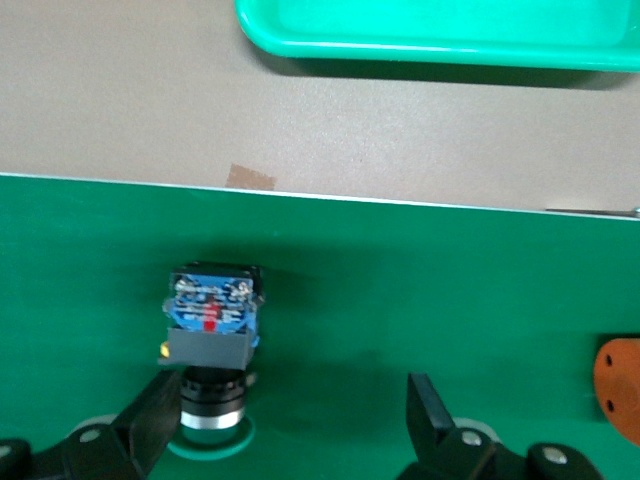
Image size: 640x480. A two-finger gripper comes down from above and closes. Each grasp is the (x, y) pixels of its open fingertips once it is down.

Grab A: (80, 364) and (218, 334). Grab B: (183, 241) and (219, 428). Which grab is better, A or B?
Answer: B

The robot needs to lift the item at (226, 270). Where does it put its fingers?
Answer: [[149, 322], [281, 346]]

